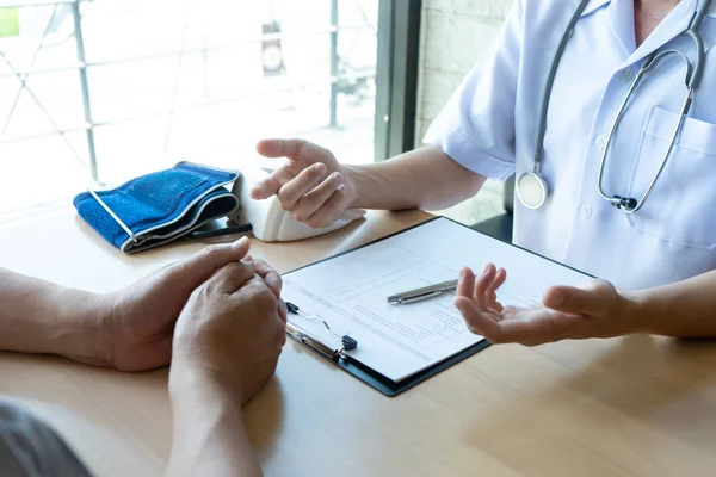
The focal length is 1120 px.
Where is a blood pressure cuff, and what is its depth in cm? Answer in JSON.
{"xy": [159, 206], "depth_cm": 128.0}
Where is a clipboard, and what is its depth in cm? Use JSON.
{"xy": [372, 373], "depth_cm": 100.4}
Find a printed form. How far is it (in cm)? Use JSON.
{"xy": [403, 271], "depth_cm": 117.5}
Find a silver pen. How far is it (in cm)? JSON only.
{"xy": [423, 292], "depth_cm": 112.1}
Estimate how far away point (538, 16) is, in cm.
137.9
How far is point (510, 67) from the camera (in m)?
1.421
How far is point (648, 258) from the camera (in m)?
1.288
